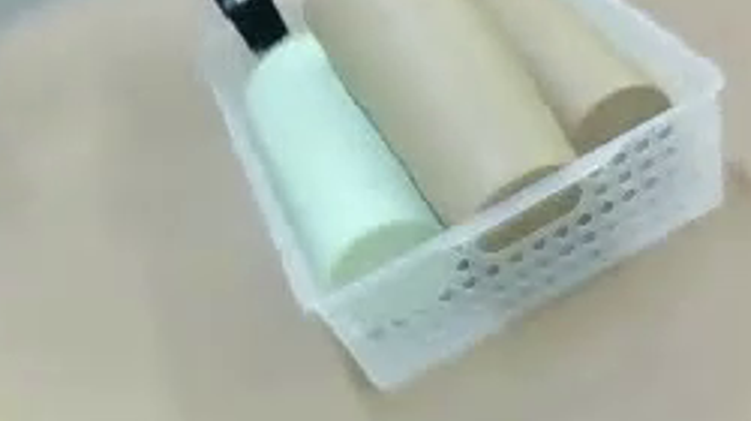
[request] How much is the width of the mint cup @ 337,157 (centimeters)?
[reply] 5.6
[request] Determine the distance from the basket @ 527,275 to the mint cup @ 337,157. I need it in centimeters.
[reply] 10.6
